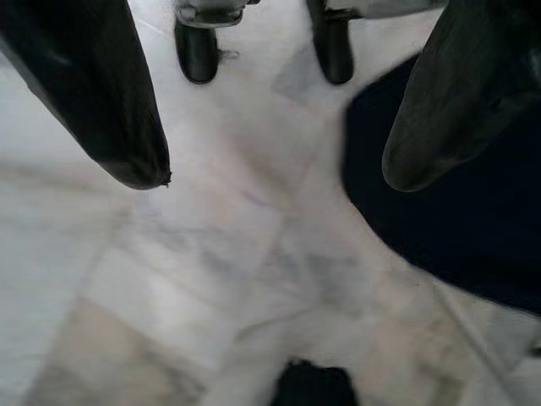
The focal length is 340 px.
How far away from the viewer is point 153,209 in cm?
57.1

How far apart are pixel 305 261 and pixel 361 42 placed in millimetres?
440

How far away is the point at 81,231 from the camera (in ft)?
1.806

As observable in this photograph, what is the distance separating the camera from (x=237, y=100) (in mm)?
574

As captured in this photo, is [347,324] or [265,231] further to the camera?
[347,324]

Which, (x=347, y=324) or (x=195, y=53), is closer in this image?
(x=195, y=53)

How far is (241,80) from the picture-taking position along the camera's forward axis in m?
0.572

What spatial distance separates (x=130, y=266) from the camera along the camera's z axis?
0.575m

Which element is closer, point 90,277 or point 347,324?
point 90,277

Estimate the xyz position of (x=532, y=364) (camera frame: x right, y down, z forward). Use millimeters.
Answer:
(664, 389, 840)

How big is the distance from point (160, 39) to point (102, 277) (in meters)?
0.404

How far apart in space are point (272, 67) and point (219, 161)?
0.190 metres

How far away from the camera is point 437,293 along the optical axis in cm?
77.8

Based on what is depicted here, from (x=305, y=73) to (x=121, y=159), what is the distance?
58.0cm

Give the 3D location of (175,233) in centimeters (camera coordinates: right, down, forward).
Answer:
(-16.4, 4.0, 58.4)

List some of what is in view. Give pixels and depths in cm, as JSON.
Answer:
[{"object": "floor", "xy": [211, 280], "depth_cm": 61.2}]

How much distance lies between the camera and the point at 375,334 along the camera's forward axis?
30.14 inches

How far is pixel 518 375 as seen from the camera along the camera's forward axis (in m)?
0.835
